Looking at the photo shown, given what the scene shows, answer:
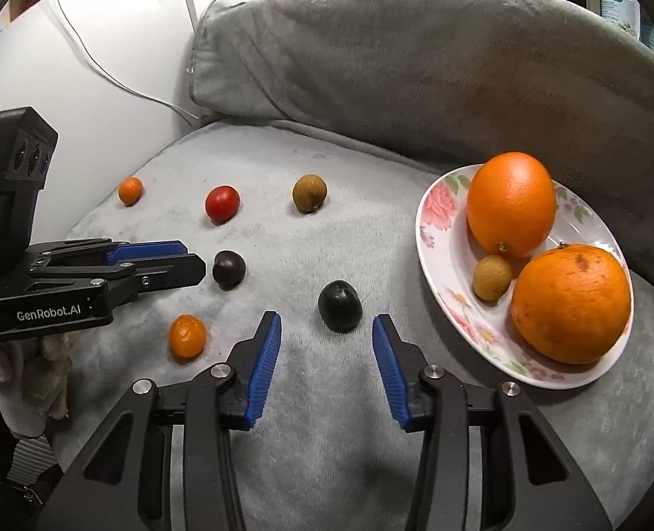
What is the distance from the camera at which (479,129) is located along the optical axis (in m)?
0.17

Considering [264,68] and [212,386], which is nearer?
[212,386]

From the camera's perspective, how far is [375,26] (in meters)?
0.16

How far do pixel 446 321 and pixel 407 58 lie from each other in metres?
0.20

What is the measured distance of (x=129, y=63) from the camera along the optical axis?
23.6 centimetres

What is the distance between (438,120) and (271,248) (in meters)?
0.18

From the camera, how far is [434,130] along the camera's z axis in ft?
0.67

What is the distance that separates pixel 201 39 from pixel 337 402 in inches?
19.41

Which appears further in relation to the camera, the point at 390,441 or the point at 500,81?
the point at 500,81

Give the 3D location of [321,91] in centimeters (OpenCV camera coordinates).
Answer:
(-0.5, -19.1, 25.1)

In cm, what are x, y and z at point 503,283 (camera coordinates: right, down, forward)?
(10.1, 1.2, 13.1)

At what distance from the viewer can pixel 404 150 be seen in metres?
0.25

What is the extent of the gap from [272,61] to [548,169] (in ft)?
1.05

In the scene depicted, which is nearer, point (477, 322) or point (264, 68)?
point (477, 322)

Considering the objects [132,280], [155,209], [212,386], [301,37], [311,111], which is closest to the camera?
[212,386]

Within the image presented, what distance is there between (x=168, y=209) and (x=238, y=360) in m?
0.24

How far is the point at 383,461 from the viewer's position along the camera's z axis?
0.336 feet

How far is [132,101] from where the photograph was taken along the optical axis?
0.924 ft

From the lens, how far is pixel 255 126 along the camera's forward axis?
13.76 inches

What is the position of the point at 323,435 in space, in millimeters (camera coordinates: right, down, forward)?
(-2, 85, 115)

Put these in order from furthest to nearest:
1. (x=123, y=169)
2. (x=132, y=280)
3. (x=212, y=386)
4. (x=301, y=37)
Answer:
1. (x=123, y=169)
2. (x=301, y=37)
3. (x=132, y=280)
4. (x=212, y=386)

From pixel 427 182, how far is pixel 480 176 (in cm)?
7.9

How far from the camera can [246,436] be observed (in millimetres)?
116
